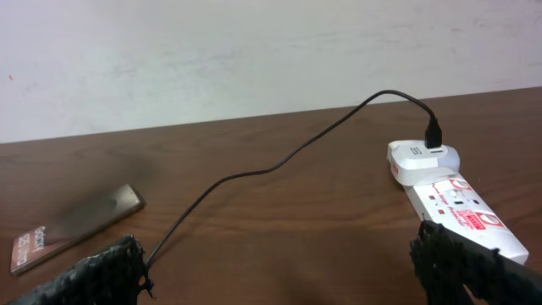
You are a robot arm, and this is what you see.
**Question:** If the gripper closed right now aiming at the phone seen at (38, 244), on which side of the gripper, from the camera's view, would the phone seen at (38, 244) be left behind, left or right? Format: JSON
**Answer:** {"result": "left"}

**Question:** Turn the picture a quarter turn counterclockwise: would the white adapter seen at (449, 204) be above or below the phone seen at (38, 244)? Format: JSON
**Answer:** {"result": "above"}

